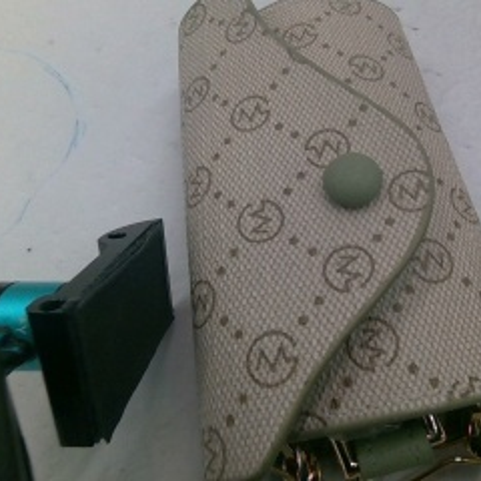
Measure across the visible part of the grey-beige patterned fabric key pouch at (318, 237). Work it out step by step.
Actual size ≈ 5.6 cm
Endpoints: (189, 246), (479, 226)
Size in the image = √((479 - 189)² + (246 - 226)²) = 291 px
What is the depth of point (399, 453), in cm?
7.2
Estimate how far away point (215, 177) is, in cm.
8.3
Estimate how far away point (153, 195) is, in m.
0.112
